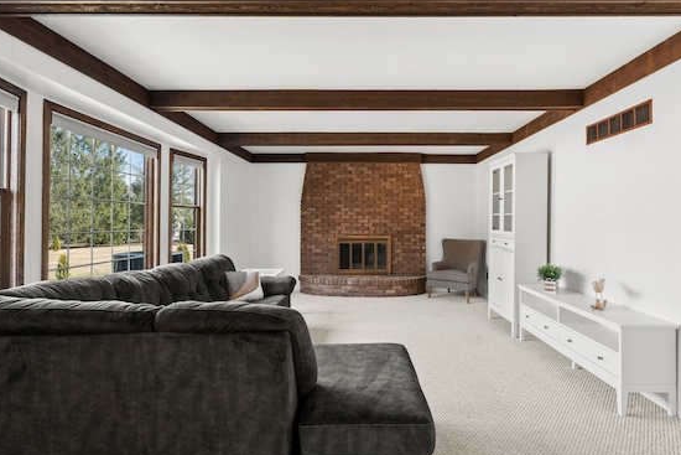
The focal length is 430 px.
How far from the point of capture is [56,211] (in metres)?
3.61

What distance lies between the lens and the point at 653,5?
215 cm

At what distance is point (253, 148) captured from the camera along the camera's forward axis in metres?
7.44

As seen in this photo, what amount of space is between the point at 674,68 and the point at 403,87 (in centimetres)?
208

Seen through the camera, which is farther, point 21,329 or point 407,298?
point 407,298

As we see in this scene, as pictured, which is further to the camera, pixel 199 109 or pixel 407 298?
pixel 407 298

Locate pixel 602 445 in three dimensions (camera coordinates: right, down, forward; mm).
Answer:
(1452, 1207, 2304)

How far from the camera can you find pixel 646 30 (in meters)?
2.80

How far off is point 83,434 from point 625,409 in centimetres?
301

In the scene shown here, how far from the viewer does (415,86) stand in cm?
405

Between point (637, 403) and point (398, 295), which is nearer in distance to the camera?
point (637, 403)

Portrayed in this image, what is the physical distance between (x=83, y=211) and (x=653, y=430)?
4.61 m

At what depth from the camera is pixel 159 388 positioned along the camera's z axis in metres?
1.62

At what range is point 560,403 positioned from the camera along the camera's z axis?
9.38ft

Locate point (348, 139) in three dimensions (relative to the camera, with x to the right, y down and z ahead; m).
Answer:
(0.12, -1.22, 6.09)

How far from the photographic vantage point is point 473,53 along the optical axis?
10.6 ft

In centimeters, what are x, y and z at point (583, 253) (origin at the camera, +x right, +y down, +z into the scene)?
(231, 25, 400)

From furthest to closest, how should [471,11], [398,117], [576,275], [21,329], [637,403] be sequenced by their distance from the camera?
[398,117]
[576,275]
[637,403]
[471,11]
[21,329]

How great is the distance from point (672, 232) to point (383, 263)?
17.1 feet

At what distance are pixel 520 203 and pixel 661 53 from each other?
6.76 ft

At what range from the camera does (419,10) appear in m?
2.28

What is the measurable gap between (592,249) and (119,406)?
385 cm

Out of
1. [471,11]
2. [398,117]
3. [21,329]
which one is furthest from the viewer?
[398,117]
